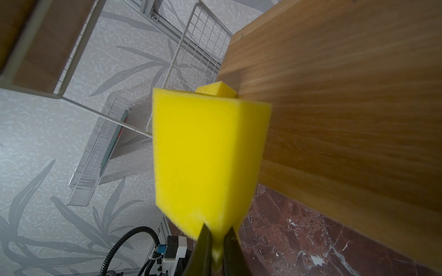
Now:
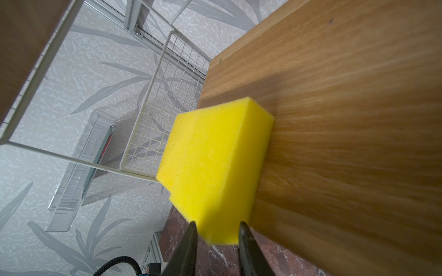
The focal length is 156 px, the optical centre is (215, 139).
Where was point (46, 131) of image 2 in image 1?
[66, 111]
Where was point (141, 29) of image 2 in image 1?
[156, 13]
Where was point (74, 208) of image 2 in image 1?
[92, 186]
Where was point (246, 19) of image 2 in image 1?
out of view
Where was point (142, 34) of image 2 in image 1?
[157, 18]
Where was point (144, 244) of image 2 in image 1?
[154, 225]
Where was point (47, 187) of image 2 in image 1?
[68, 165]
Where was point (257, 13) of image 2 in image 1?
out of view
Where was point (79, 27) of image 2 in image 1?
hidden
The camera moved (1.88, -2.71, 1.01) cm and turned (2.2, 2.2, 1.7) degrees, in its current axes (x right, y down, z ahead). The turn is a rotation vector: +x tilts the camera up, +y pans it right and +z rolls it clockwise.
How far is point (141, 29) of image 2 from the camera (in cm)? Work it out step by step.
Same point in image 1: (156, 13)
Lens distortion: small, but non-square pixels can throw off triangulation
Depth ≈ 55.1 cm
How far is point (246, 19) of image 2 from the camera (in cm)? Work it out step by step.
Same point in image 1: out of view, so can't triangulate
Depth ≈ 34.4 cm
